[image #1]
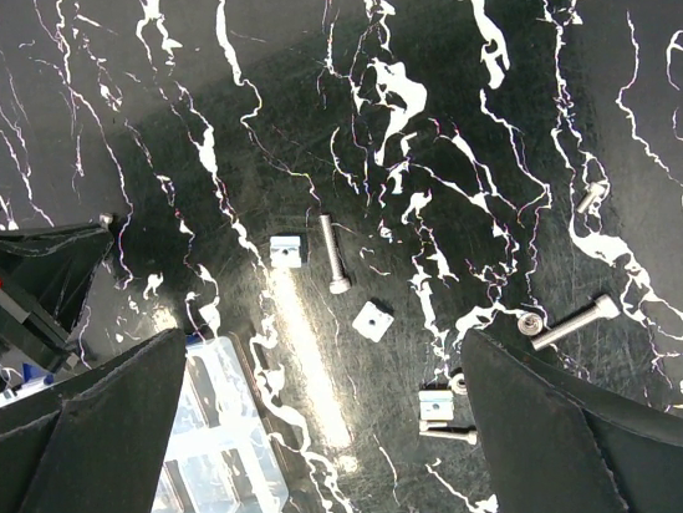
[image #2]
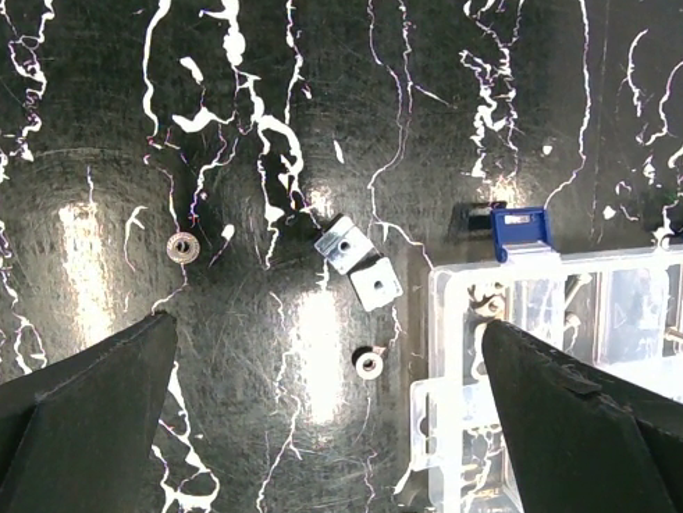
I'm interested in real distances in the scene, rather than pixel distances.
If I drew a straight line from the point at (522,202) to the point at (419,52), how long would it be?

Roughly 3.4 in.

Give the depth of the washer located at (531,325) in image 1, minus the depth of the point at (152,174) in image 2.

2.3 in.

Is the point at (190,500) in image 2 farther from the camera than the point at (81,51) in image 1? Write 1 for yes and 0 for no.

0

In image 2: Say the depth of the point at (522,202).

Roughly 10.4 in.

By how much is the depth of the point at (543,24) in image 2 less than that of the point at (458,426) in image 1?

2.2 in.

